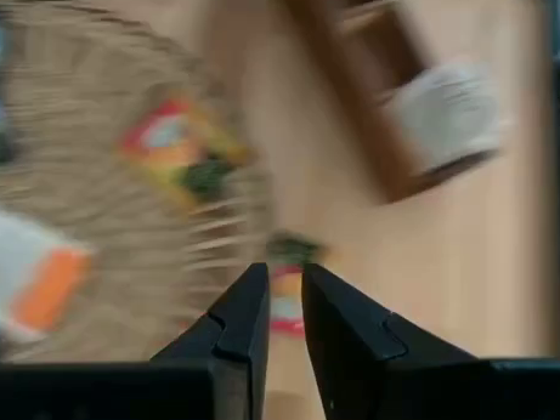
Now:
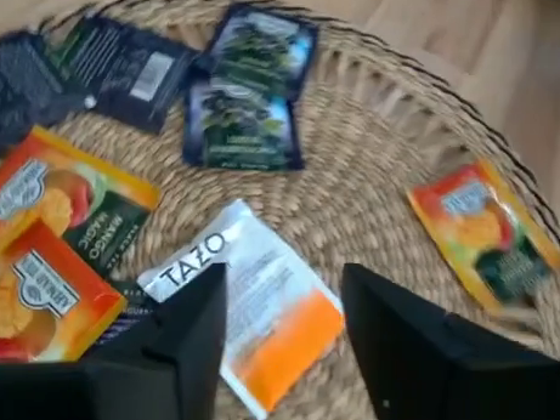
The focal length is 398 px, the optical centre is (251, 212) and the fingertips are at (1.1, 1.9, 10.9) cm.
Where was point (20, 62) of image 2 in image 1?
out of view
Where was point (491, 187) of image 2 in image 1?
[188, 115]
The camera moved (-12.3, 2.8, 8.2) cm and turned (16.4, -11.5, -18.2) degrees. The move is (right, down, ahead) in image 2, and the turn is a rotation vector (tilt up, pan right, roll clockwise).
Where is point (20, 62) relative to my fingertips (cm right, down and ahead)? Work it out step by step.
Match in image 1: out of view, so can't triangulate
Estimated depth ~ 22.0 cm
Right of the camera ~ -13.0 cm
Down from the camera ~ -8.4 cm
From the fingertips = (right, down, depth) - fingertips = (-13.0, -8.4, 22.0) - (1.1, 1.9, 10.9) = (-14.1, -10.3, 11.1) cm
If I closed now, would that point be between the fingertips? no
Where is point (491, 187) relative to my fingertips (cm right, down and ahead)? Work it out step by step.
Match in image 1: (188, 115)
Lens distortion: small
Without the rotation = (188, 115) rotated by (-16.4, 11.5, 18.2) degrees = (283, 228)
Shift in x = 283 - 491 = -208 px
Pixels from centre = 283 - 251 = 32 px
Depth = (focal length * move right - pixels from centre * move ahead) / shift = (398 * (-12.3) - 32 * 8.2) / (-208) = (-4895.4 - 262.4) / (-208) = -5157.8 / (-208) = 24.8 cm
Right of the camera ~ 15.1 cm
Down from the camera ~ -1.6 cm
From the fingertips = (right, down, depth) - fingertips = (15.1, -1.6, 24.8) - (1.1, 1.9, 10.9) = (14.0, -3.5, 13.9) cm
If I closed now, would that point be between the fingertips? no
